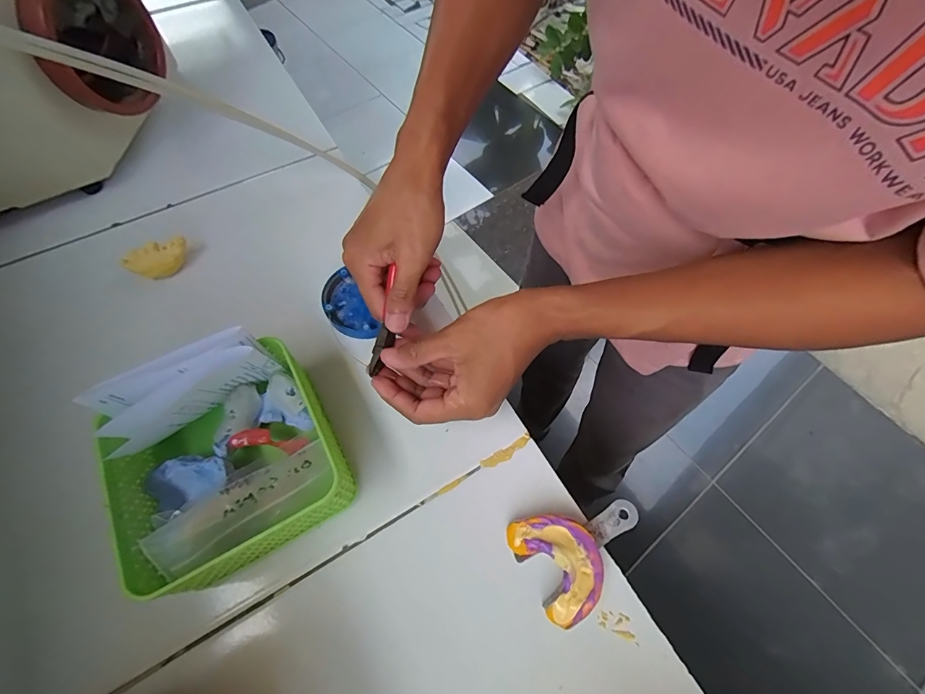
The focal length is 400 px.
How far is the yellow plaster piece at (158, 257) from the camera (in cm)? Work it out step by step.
Opposite edges: (121, 263), (188, 249)
True span ~ 6.6 cm
Span in pixels = sqrt((188 - 121)**2 + (263 - 249)**2) = 68 px
Distance = focal length * true span / span in pixels = 400 * 6.6 / 68 = 38.8 cm
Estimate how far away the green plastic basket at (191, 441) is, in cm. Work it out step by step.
Opposite edges: (113, 544), (328, 419)
True span ~ 17.5 cm
Span in pixels = sqrt((328 - 113)**2 + (544 - 419)**2) = 249 px
Distance = focal length * true span / span in pixels = 400 * 17.5 / 249 = 28.1 cm
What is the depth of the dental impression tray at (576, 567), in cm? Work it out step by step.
Opposite edges: (506, 528), (634, 527)
True span ~ 9.2 cm
Span in pixels = sqrt((634 - 506)**2 + (528 - 527)**2) = 128 px
Distance = focal length * true span / span in pixels = 400 * 9.2 / 128 = 28.7 cm
